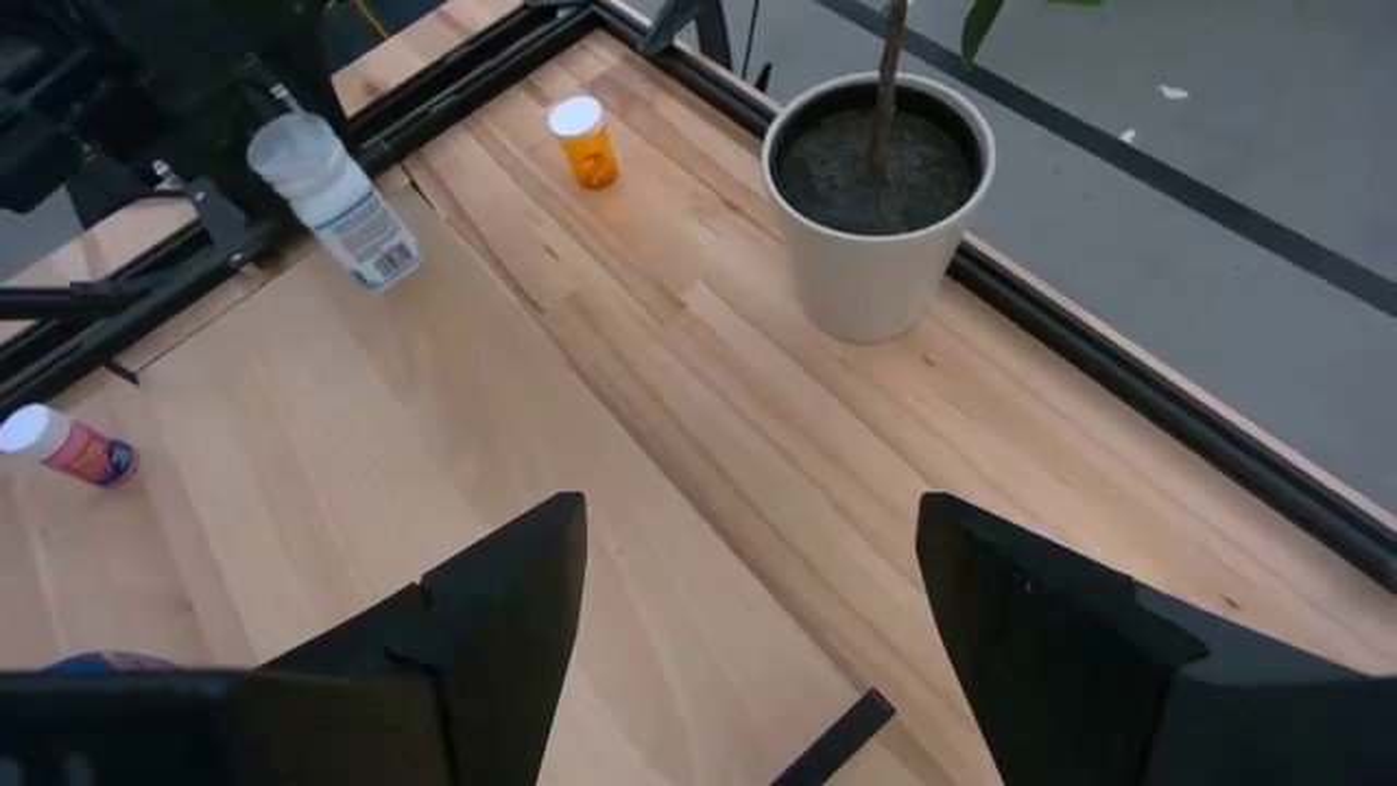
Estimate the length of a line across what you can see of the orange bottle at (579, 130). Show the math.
Physical span ≈ 7.5 cm
Opposite edges: (569, 99), (599, 188)
Span in pixels = √((599 - 569)² + (188 - 99)²) = 94 px
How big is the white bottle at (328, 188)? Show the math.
Physical span ≈ 9.7 cm
Opposite edges: (268, 122), (407, 274)
Span in pixels = √((407 - 268)² + (274 - 122)²) = 206 px
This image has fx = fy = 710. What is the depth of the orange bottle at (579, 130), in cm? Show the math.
Distance = focal length · physical span / span in pixels = 710 · 7.5 / 94 = 56.6 cm
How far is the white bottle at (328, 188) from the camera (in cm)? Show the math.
Distance = focal length · physical span / span in pixels = 710 · 9.7 / 206 = 33.4 cm
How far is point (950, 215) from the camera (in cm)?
40.4
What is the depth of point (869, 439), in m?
0.478
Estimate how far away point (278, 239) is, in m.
0.644
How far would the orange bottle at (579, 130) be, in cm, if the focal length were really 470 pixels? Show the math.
Distance = focal length · physical span / span in pixels = 470 · 7.5 / 94 = 37.5 cm
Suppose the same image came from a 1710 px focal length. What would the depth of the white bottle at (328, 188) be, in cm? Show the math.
Distance = focal length · physical span / span in pixels = 1710 · 9.7 / 206 = 80.5 cm
